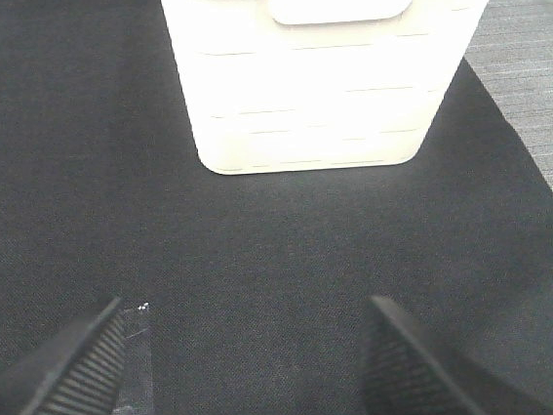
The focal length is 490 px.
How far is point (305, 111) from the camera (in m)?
0.396
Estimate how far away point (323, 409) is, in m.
0.329
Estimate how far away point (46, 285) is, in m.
0.390
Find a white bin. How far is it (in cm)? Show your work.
Location: (300, 95)
Opposite edges: (180, 81), (451, 81)
Span in the image = 451 − 180 = 271 px
Real span ≈ 20.7 cm
Distance = focal length × real span ÷ span in the image = 490 × 20.7 ÷ 271 = 37.4 cm
